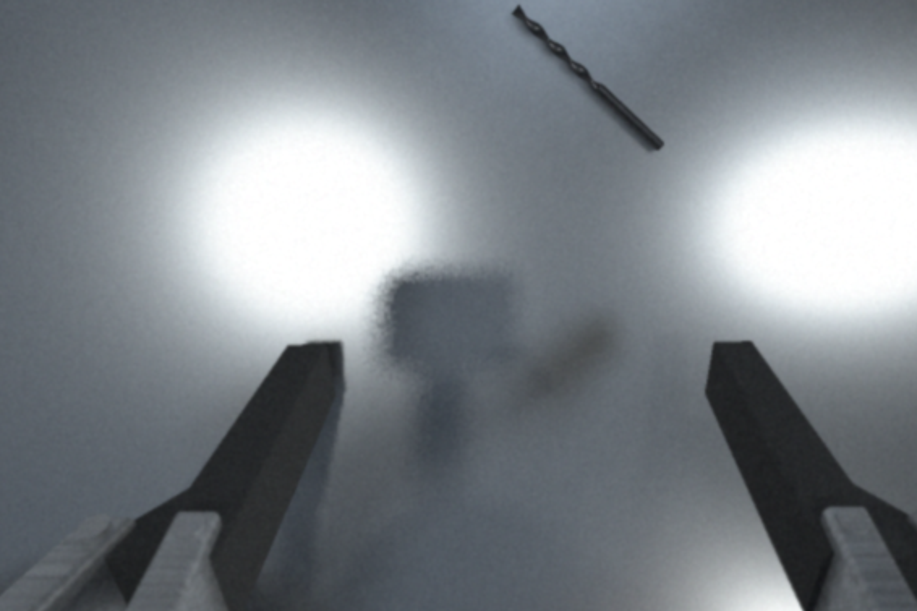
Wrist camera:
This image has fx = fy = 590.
jaw tip to the drill bit distance = 9.0 centimetres
fingertips to the spot at pixel (180, 17) along approach axis = 5.0 centimetres
left or right from the jaws to the spot at pixel (180, 17) = Left
the spot at pixel (180, 17) up/down from approach axis (gripper frame) = Up 7.8 centimetres
